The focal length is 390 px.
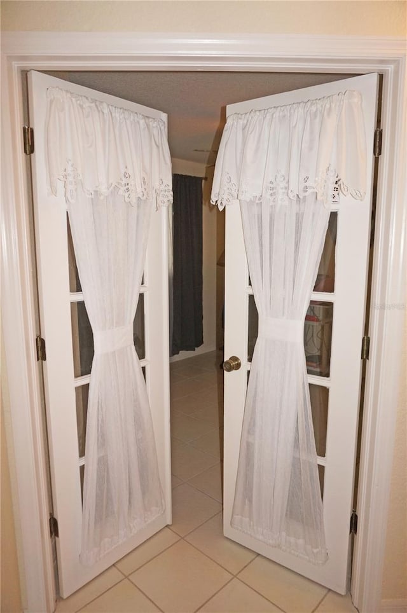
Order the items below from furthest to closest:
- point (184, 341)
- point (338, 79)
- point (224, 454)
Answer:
point (184, 341) > point (224, 454) > point (338, 79)

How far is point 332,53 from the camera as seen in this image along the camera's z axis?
4.39 ft

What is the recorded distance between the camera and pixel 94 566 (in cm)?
185

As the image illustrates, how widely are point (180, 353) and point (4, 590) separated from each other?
376 cm

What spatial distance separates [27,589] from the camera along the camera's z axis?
5.30ft

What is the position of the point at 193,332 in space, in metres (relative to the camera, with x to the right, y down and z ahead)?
(-0.13, 0.33, 5.00)

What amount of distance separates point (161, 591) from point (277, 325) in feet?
4.32

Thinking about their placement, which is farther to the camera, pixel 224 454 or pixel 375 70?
pixel 224 454

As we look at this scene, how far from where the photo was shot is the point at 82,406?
180cm

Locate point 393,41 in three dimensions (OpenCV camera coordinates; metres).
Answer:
(0.64, -0.89, 1.33)

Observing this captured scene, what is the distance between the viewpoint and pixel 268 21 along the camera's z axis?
4.33ft

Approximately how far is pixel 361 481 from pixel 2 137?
1.91 metres

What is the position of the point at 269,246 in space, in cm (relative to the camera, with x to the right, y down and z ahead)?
(29, -26, 172)

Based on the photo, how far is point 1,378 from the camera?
57.6 inches

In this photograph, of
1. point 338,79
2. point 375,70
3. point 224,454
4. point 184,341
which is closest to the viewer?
point 375,70

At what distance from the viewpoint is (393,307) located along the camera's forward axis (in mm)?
1480

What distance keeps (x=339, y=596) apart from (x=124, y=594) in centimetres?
97

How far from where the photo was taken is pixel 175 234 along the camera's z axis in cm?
474

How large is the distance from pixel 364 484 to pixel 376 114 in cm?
147

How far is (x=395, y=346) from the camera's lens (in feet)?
4.92

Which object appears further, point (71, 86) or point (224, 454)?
point (224, 454)

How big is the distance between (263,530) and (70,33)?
217 cm
